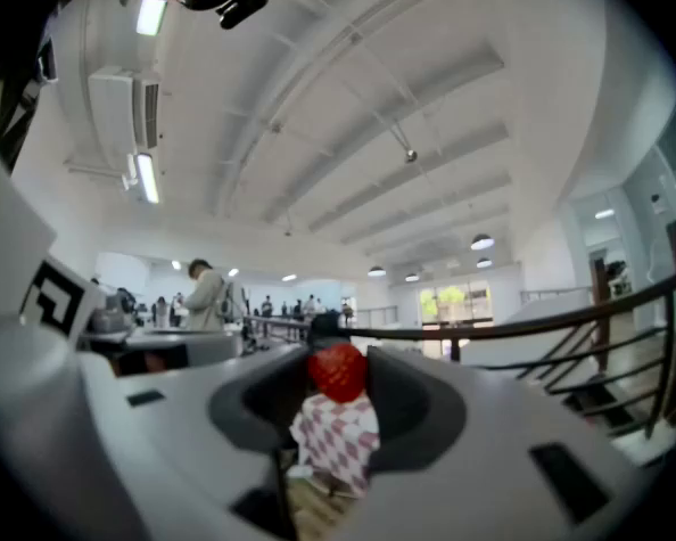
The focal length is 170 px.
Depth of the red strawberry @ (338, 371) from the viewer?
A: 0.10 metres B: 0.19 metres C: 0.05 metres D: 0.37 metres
A: 0.10 metres
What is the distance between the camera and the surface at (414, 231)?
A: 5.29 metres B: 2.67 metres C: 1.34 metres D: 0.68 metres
A: 5.29 metres
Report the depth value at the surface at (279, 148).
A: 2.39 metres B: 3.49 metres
A: 2.39 metres
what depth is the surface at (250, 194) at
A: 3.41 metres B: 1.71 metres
A: 3.41 metres
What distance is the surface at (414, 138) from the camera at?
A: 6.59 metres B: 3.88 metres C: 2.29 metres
C: 2.29 metres
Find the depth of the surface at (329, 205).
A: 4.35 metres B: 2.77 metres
A: 4.35 metres
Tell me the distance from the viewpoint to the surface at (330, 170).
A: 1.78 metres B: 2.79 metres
B: 2.79 metres
